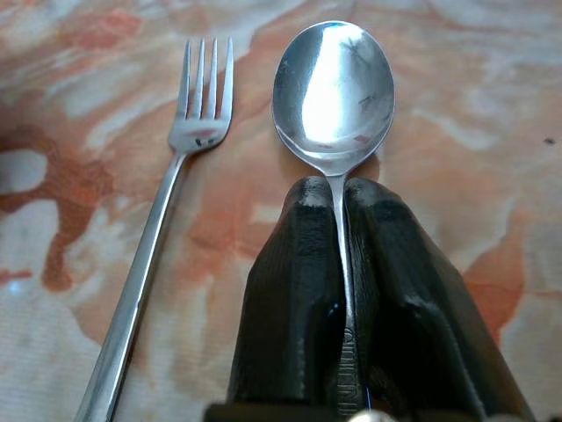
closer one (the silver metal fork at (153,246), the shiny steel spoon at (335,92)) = The silver metal fork
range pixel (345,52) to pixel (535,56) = 8.5 cm
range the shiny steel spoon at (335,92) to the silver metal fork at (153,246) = 8.1 cm
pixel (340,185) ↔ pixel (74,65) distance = 15.0 cm
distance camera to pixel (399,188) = 11.3 cm
